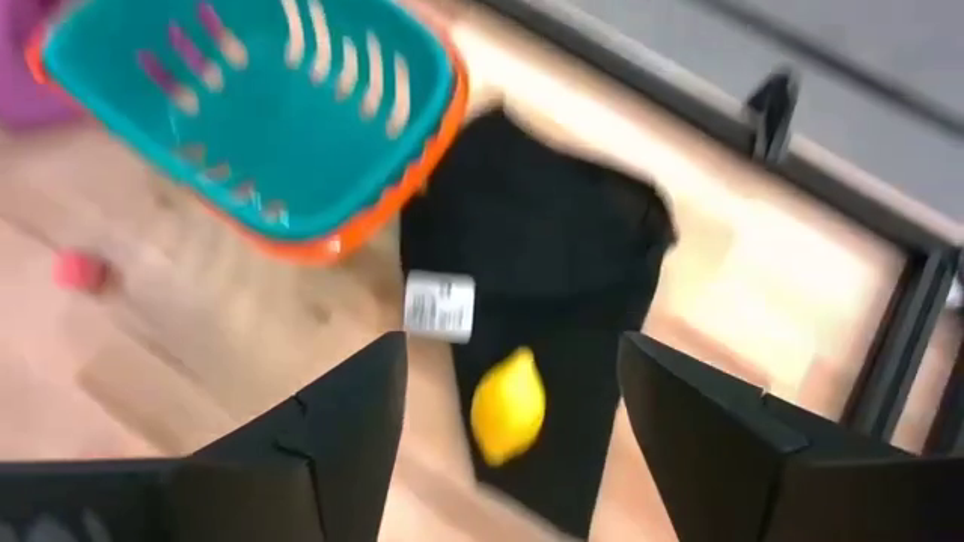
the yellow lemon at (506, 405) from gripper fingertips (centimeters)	20.7
